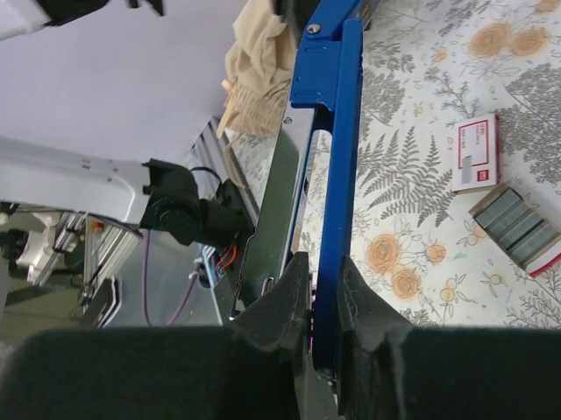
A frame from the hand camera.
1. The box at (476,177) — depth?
32.6 centimetres
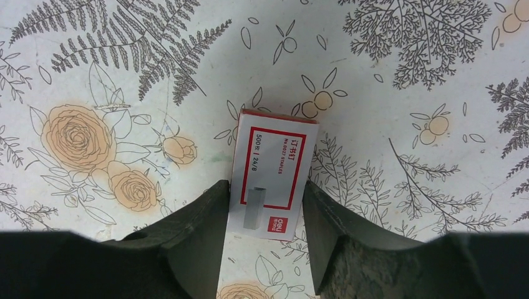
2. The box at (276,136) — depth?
13.0 centimetres
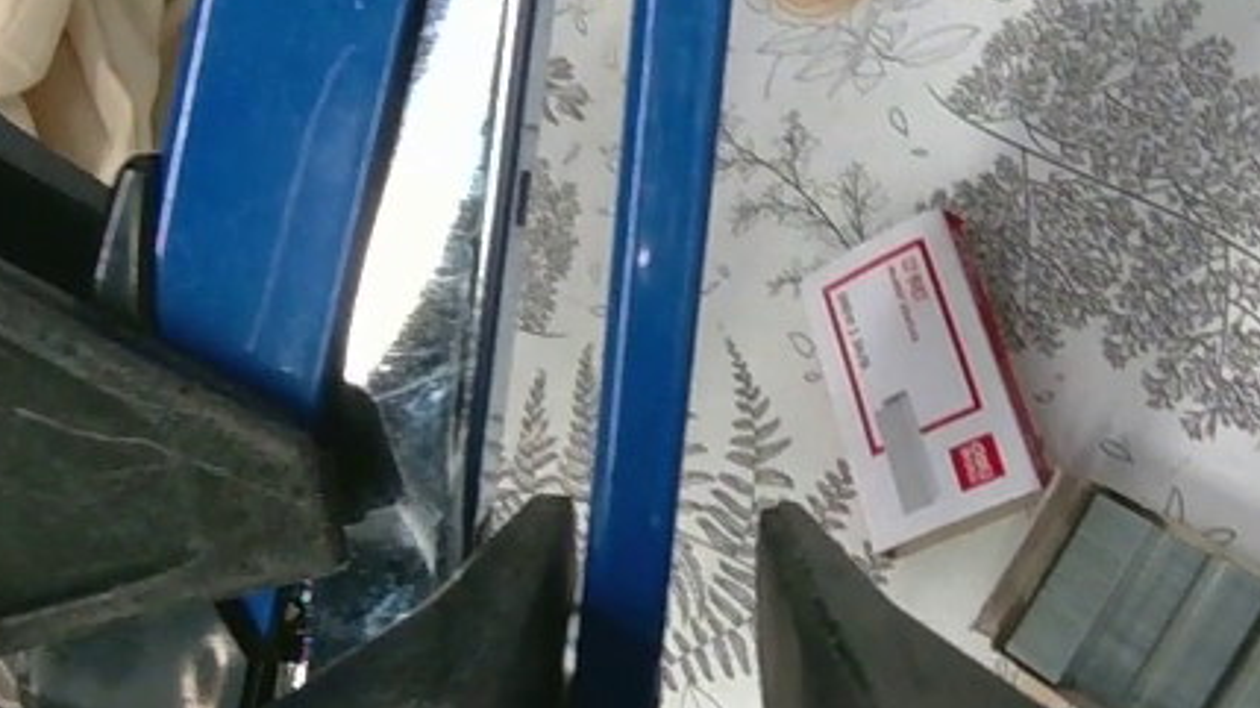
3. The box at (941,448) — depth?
26.6 centimetres
